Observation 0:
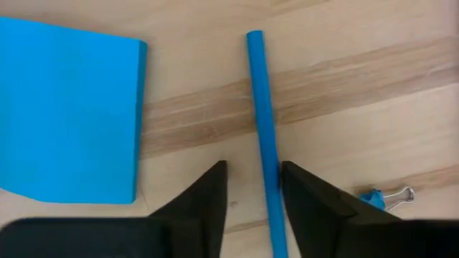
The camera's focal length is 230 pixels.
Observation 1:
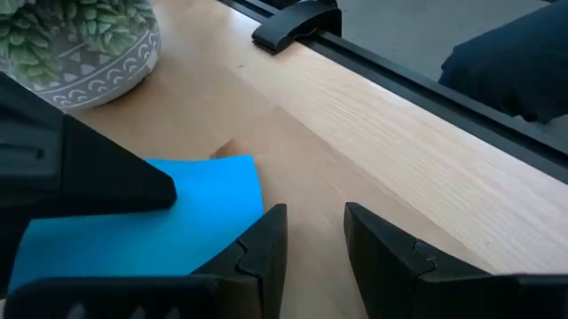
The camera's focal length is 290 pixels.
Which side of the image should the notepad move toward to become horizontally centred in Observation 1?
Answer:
right
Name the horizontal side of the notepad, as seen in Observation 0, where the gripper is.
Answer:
right
